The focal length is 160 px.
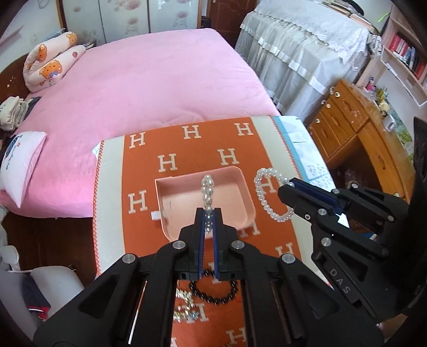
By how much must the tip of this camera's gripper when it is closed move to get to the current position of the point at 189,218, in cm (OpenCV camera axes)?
(-4.1, 6.8, 19.4)

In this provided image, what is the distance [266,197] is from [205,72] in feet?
2.493

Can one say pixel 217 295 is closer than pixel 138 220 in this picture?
Yes

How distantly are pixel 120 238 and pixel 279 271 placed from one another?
335 mm

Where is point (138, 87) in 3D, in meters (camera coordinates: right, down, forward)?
(-0.365, -0.415, 0.717)

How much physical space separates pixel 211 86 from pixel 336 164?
1199 mm

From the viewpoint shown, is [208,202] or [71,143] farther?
[71,143]

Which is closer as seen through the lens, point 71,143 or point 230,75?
point 71,143

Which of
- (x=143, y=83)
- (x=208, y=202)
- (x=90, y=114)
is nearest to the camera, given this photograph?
(x=208, y=202)

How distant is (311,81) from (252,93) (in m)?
0.587

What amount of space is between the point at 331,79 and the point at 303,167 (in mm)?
999

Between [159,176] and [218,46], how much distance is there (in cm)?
122.2

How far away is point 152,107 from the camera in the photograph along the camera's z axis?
64.9 cm

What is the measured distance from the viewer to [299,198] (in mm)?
119

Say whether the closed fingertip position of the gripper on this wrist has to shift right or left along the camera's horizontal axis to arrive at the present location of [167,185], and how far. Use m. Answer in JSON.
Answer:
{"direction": "left", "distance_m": 0.087}

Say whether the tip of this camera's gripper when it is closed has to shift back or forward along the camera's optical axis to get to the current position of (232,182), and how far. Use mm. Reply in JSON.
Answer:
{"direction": "forward", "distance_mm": 236}

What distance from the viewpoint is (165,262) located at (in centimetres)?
6.5

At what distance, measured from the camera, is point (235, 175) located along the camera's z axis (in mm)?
352

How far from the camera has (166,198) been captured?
1.119ft

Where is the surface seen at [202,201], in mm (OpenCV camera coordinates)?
(-15, 71, 344)

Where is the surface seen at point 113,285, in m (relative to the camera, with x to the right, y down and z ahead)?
(-0.042, 0.052, 0.049)

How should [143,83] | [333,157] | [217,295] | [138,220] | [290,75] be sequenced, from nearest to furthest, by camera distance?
[217,295] → [138,220] → [143,83] → [333,157] → [290,75]

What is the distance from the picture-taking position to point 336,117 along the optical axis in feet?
2.785

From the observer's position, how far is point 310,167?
16.37 inches

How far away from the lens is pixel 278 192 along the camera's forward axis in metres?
0.139

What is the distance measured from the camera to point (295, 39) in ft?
2.934

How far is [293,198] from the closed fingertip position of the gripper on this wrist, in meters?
0.072
